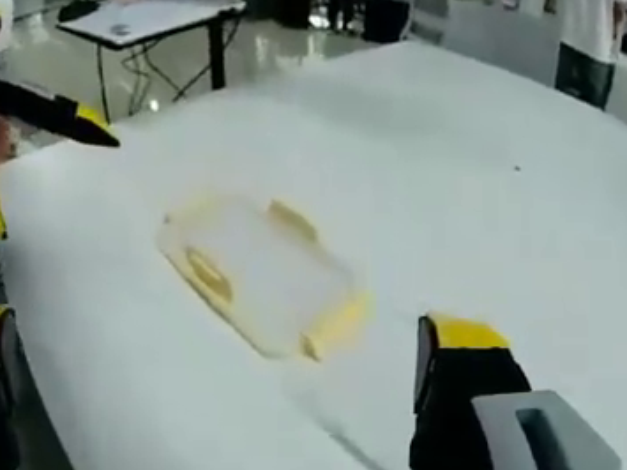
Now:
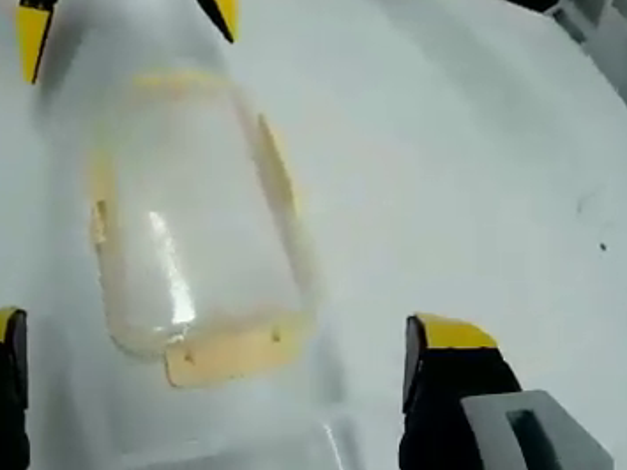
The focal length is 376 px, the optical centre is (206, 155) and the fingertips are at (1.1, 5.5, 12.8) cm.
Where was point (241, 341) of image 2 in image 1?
[333, 320]
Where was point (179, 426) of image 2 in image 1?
[332, 381]
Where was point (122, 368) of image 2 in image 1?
[273, 367]
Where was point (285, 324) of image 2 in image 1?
[350, 301]
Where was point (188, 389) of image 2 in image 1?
[322, 359]
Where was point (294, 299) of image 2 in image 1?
[345, 290]
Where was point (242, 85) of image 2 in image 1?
[236, 192]
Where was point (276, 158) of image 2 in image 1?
[296, 218]
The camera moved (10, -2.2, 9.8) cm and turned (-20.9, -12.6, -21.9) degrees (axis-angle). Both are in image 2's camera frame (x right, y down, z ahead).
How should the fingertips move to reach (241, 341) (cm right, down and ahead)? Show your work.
In image 1: (333, 320)
Lens distortion: large, but it has little effect on this depth
With the camera's turn undone = (333, 320) rotated by (20.9, 12.6, 21.9) degrees = (366, 231)
Parallax in x = 366 - 241 = 125 px
Pixels from centre = 366 - 206 = 160 px
Depth = (focal length * move right - pixels from centre * move ahead) / parallax = (376 * 10 - 160 * 9.8) / 125 = (3760 - 1568) / 125 = 2192 / 125 = 17.5 cm
Right of the camera ≈ 1.8 cm
Down from the camera ≈ 9.5 cm
Offset = (right, down, depth) - fingertips = (1.8, 9.5, 17.5) - (1.1, 5.5, 12.8) = (0.7, 4.0, 4.7) cm
If I closed now, would that point be between the fingertips? no
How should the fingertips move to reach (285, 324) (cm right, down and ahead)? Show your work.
In image 1: (350, 301)
Lens distortion: large, but it has little effect on this depth
With the camera's turn undone = (350, 301) rotated by (20.9, 12.6, 21.9) degrees = (392, 224)
Parallax in x = 392 - 285 = 107 px
Pixels from centre = 392 - 206 = 186 px
Depth = (focal length * move right - pixels from centre * move ahead) / parallax = (376 * 10 - 186 * 9.8) / 107 = (3760 - 1822.8) / 107 = 1937.2 / 107 = 18.1 cm
Right of the camera ≈ 4.1 cm
Down from the camera ≈ 8.9 cm
Offset = (right, down, depth) - fingertips = (4.1, 8.9, 18.1) - (1.1, 5.5, 12.8) = (3.0, 3.4, 5.3) cm
If I closed now, would that point be between the fingertips? no
